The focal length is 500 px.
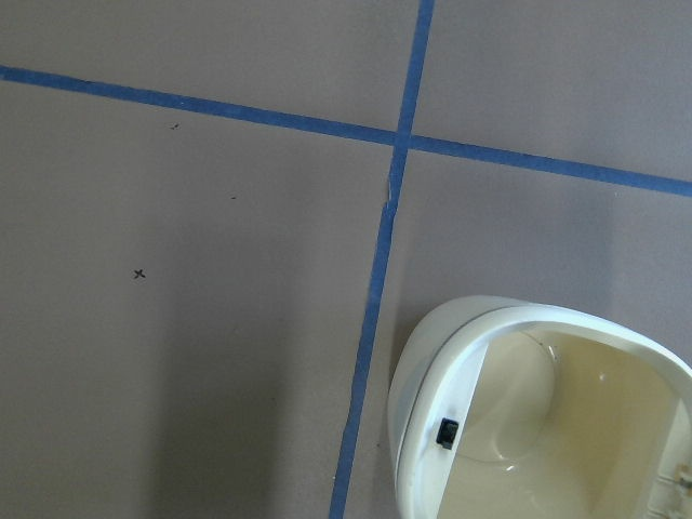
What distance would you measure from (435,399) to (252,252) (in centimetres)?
18.5

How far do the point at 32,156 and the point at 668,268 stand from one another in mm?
461

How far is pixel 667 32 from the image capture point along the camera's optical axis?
355mm

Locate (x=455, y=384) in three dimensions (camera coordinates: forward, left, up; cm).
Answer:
(22.2, -4.8, -5.6)

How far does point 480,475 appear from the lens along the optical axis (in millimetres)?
344

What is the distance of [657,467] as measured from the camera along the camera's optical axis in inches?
9.53

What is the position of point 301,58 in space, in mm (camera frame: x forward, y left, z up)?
(355, 33, 141)

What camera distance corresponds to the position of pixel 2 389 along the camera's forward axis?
35.7 cm

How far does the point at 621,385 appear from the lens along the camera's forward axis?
287 millimetres

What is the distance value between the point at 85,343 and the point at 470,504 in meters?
0.287

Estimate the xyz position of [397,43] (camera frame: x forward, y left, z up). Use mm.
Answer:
(355, -35, 152)

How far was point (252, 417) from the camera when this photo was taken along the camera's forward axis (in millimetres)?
357

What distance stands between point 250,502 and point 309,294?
15.5 centimetres

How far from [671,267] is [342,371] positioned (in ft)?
0.810

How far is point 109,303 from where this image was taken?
35.6cm

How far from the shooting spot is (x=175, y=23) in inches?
13.97

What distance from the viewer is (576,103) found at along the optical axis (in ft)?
1.165

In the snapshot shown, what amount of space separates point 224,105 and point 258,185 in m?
0.062
